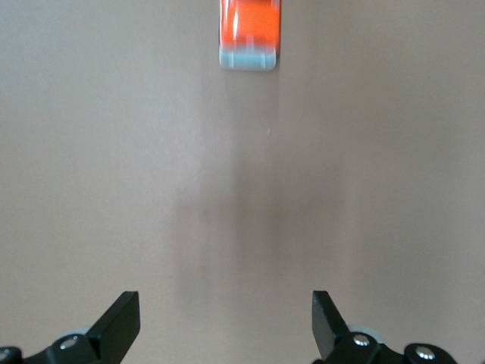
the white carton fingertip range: Not found
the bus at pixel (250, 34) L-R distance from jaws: Right 15 mm
